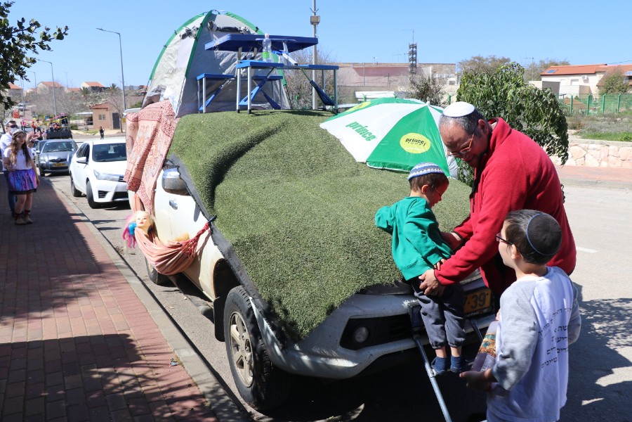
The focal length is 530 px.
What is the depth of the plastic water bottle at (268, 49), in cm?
698.8
